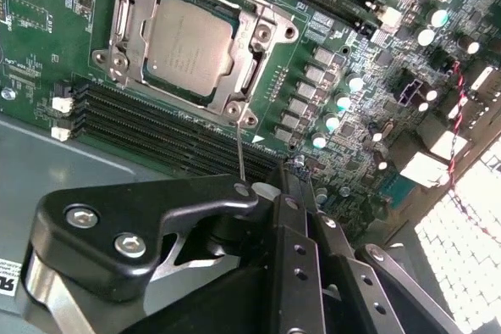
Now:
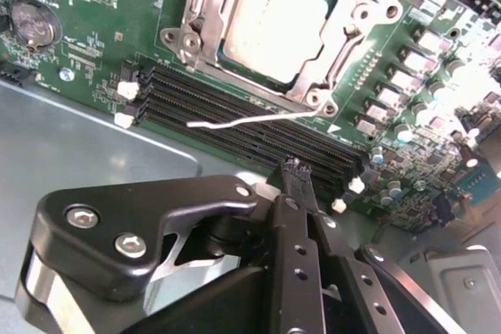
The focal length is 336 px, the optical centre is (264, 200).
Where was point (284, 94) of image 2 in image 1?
[206, 107]
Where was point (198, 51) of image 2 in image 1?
[126, 69]
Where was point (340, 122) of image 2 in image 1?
[262, 132]
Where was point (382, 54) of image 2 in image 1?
[289, 70]
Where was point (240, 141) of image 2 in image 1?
[173, 153]
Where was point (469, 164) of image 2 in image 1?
[380, 167]
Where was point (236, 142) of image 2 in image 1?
[169, 154]
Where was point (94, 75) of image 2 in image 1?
[34, 94]
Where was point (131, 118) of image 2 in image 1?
[67, 131]
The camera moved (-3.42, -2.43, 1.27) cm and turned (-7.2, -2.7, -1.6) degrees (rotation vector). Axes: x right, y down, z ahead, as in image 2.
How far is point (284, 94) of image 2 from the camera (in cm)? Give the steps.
In image 1: (206, 107)
Lens distortion: small
With the camera's turn undone = (206, 107) rotated by (7.2, 2.7, 1.6) degrees = (223, 59)
Shift in x = 223 - 284 = -61 px
Pixels from centre = 223 - 264 = -41 px
Depth = (focal length * move right - pixels from centre * move ahead) / shift = (336 * (-3.42) - (-41) * 1.27) / (-61) = (-1149.12 - (-52.07)) / (-61) = -1097.05 / (-61) = 18.0 cm
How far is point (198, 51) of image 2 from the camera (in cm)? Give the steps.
In image 1: (126, 69)
Lens distortion: small
With the camera's turn undone = (126, 69) rotated by (7.2, 2.7, 1.6) degrees = (141, 17)
Shift in x = 141 - 198 = -57 px
Pixels from centre = 141 - 264 = -123 px
Depth = (focal length * move right - pixels from centre * move ahead) / shift = (336 * (-3.42) - (-123) * 1.27) / (-57) = (-1149.12 - (-156.21)) / (-57) = -992.91 / (-57) = 17.4 cm
